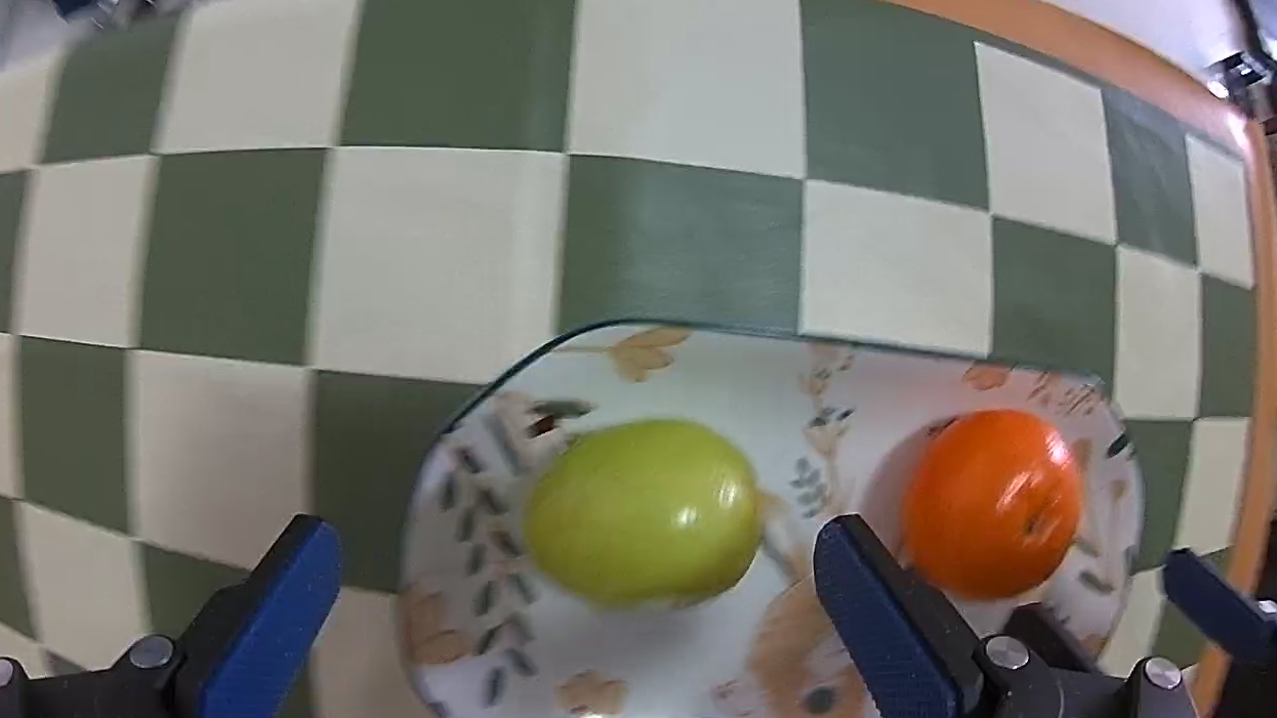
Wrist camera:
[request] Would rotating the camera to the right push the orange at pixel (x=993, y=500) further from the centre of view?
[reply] No
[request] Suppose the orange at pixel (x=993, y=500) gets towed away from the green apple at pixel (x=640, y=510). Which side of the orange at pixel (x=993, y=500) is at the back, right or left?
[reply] Left
